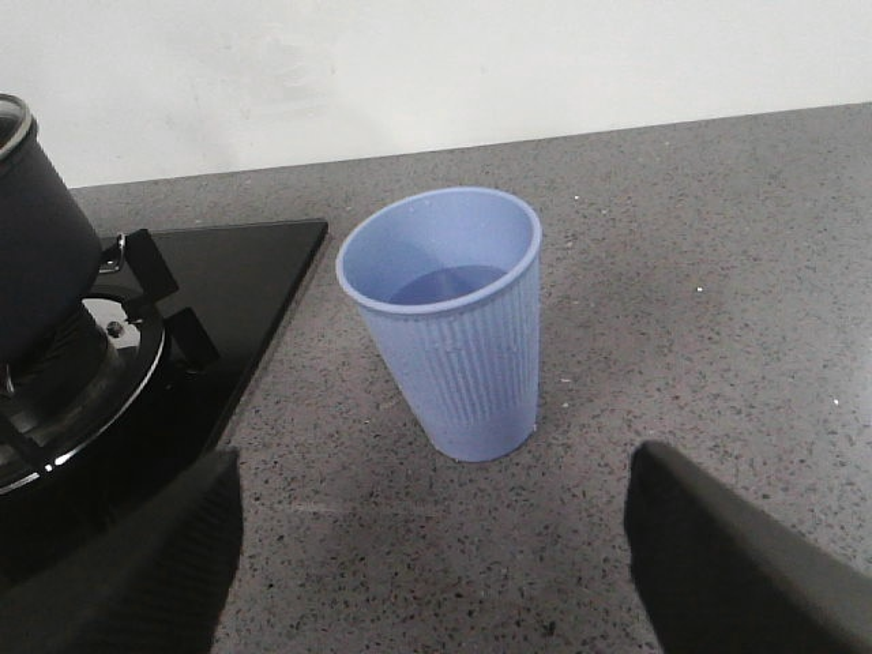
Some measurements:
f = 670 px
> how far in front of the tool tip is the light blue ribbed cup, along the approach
0.199 m in the pointing direction.
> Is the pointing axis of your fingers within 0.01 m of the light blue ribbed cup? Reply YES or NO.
NO.
